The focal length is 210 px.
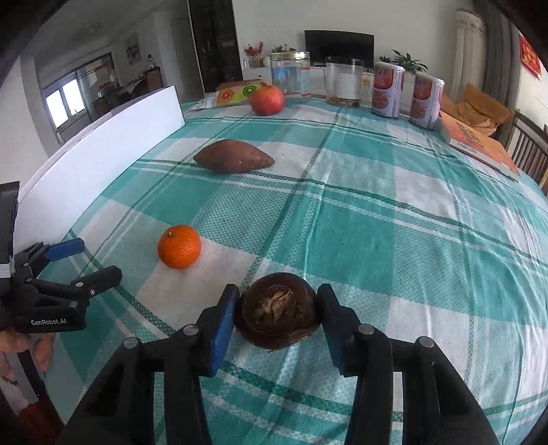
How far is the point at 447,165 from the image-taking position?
0.225 m

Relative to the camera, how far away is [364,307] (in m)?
0.122

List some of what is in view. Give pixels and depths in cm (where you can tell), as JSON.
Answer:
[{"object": "sweet potato", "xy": [234, 160], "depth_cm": 21.1}, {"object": "red apple", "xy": [267, 100], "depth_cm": 32.8}, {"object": "fruit-print bag", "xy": [236, 94], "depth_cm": 41.6}, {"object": "checked tablecloth", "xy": [377, 240], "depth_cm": 15.5}, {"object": "orange book", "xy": [480, 144]}, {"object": "dark brown round fruit", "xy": [277, 310], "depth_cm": 9.7}]

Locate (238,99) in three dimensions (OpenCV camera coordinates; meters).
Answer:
(-0.092, -0.321, 0.417)

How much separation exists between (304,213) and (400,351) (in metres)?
0.134

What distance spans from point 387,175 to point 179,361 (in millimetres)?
246

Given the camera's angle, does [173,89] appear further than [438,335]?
Yes

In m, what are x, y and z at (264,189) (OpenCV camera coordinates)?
(-0.012, -0.046, 0.203)

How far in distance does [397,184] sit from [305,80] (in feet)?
1.127

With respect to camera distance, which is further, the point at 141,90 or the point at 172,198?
the point at 141,90

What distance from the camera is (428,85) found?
245 mm

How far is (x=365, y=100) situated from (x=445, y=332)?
47.5cm

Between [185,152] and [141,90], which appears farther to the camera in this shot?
[141,90]

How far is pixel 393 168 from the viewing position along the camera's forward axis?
217 mm

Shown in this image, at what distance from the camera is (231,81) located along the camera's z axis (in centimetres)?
252.7

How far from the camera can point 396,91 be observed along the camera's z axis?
0.957 ft

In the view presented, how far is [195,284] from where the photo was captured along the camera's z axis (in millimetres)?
142

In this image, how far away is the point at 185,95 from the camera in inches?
135.59
